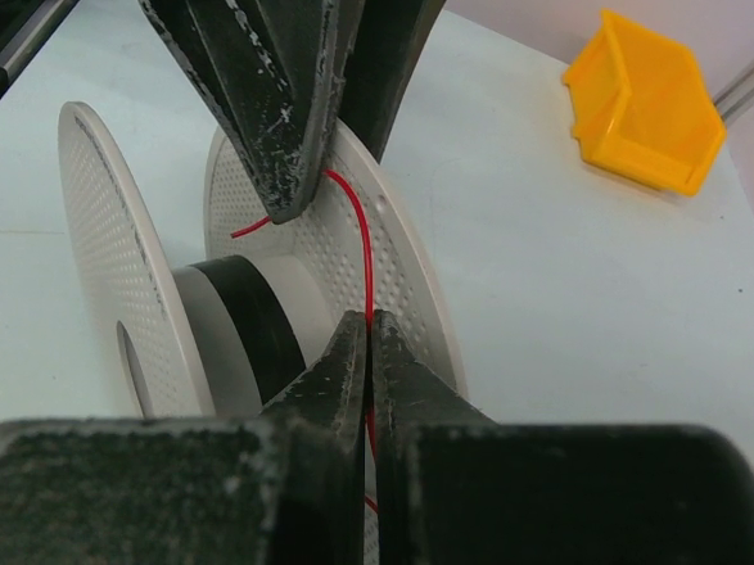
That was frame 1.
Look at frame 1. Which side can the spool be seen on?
left
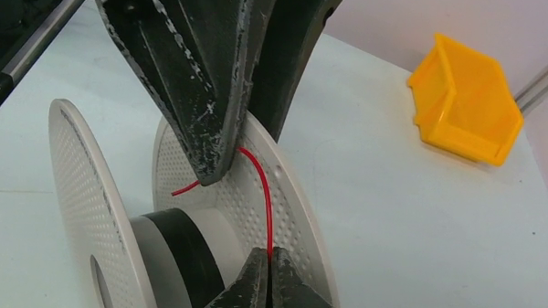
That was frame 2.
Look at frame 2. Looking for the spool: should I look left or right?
left
